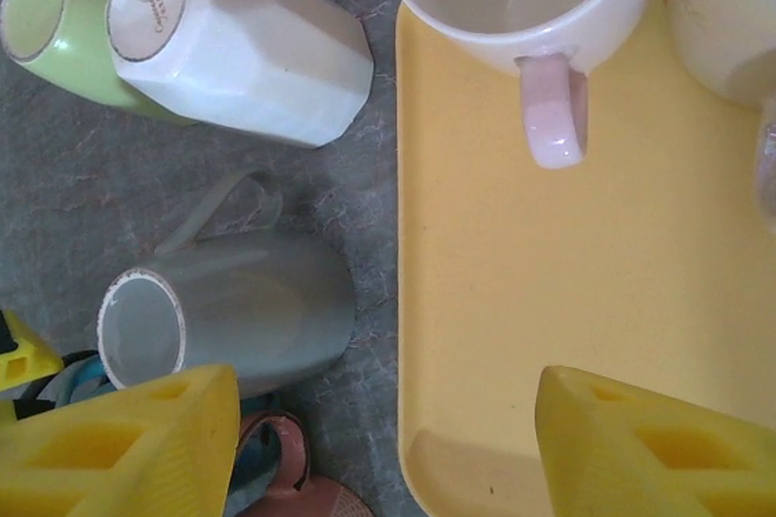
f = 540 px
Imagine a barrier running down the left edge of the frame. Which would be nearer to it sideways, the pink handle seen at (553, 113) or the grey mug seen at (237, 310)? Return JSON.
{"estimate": "the grey mug"}
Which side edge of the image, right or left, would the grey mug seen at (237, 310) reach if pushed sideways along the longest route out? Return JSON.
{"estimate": "right"}
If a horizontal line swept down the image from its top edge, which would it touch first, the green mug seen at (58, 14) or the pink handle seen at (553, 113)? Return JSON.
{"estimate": "the green mug"}
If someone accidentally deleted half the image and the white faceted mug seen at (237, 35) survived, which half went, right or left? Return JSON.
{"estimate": "right"}
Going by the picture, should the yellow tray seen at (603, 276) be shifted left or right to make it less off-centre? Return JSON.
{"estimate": "left"}
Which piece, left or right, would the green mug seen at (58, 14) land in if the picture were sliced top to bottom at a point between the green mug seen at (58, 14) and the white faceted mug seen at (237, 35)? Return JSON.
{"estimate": "left"}
